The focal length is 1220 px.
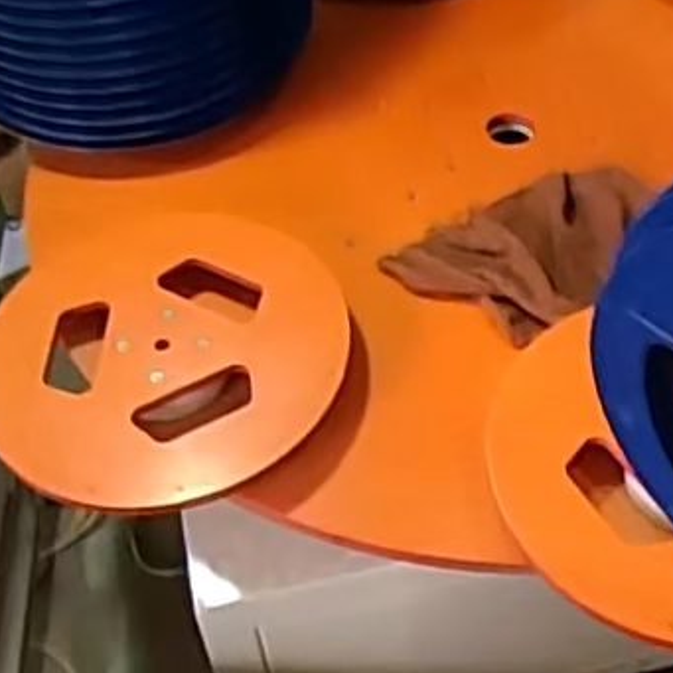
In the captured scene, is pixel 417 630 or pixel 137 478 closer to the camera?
pixel 137 478

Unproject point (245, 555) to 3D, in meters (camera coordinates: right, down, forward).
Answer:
(-0.066, 0.159, 0.908)

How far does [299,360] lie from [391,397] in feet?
0.240

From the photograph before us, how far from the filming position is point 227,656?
94.0 cm

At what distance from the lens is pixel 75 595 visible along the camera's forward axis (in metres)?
1.279

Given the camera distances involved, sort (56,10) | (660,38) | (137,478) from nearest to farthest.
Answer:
(137,478)
(56,10)
(660,38)

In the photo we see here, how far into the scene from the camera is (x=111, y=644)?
1.262 m

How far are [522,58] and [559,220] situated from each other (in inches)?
10.84

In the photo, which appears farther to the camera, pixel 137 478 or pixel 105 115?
pixel 105 115

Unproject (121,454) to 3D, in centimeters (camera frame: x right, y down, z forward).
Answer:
(-14.2, 7.8, 82.2)

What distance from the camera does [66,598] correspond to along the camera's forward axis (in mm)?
1276

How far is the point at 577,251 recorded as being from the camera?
3.095ft

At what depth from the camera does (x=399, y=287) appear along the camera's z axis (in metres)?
0.946

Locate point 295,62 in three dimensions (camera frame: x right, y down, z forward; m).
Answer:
(-0.038, -0.253, 1.115)

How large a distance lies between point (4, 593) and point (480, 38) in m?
0.733

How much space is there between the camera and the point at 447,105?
1137 millimetres

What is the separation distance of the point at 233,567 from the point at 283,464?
117 millimetres

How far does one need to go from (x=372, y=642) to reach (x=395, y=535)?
191 millimetres

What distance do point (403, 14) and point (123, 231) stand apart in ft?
1.234

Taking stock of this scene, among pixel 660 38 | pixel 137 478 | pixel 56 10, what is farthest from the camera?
pixel 660 38

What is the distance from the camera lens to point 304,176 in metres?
1.021

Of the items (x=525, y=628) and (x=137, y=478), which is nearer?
(x=137, y=478)

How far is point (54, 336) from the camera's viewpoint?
0.904 m
